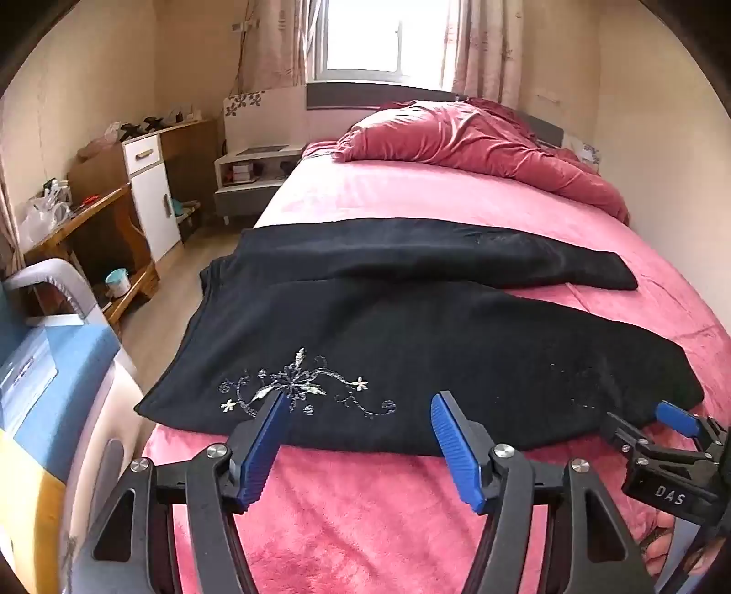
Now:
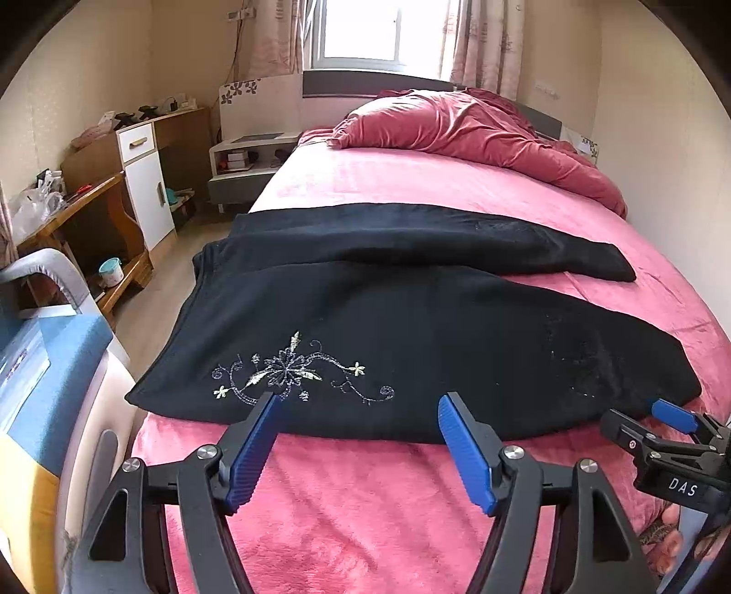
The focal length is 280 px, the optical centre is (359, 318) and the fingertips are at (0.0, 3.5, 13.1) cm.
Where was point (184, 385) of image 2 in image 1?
[192, 398]
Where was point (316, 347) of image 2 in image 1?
[320, 363]
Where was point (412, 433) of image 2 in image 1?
[414, 446]
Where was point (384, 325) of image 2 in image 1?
[388, 341]
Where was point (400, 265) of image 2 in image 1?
[405, 280]
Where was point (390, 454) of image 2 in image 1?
[392, 466]
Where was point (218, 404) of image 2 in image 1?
[225, 417]
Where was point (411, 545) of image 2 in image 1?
[411, 553]
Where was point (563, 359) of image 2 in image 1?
[563, 371]
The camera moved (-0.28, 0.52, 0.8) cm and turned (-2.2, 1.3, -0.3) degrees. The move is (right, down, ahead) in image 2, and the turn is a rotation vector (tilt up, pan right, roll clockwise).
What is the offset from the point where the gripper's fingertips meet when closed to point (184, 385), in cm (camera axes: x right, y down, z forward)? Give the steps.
Same point in image 1: (192, 398)
Lens distortion: too large to triangulate
Estimated depth: about 22.4 cm
Right of the camera: about -16.7 cm
Down from the camera: about 6.4 cm
Offset = (right, down, depth) - fingertips = (-16.7, 6.4, 22.4) - (0.0, 3.5, 13.1) = (-16.7, 2.9, 9.3) cm
Would closing now pinch that exact spot? no
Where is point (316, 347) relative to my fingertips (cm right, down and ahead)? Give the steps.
Same point in image 1: (320, 363)
Lens distortion: small
With the camera's turn undone = (320, 363) rotated by (2.2, -1.3, 0.3) degrees = (314, 352)
Disparity in y = 352 - 347 = 5 px, too small to triangulate
Estimated depth: about 25.8 cm
Right of the camera = (x - centre x) * depth / focal length = (316 - 359) * 25.8 / 280 = -4.0 cm
Down from the camera = (y - centre y) * depth / focal length = (347 - 318) * 25.8 / 280 = 2.7 cm
Offset = (right, down, depth) - fingertips = (-4.0, 2.7, 25.8) - (0.0, 3.5, 13.1) = (-4.0, -0.8, 12.7) cm
Would closing now pinch that exact spot? no
